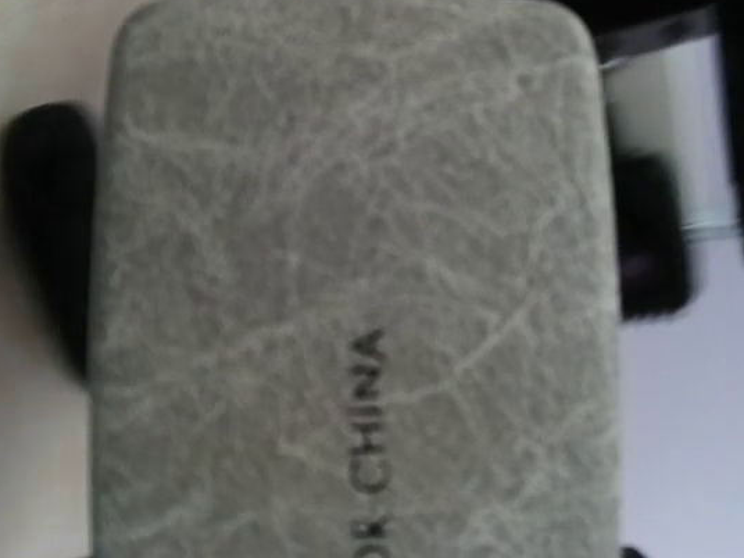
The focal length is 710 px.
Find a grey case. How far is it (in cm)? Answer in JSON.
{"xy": [356, 346], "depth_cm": 8.0}
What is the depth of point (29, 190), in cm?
31.0
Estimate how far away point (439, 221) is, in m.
0.082
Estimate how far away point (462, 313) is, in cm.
8.1
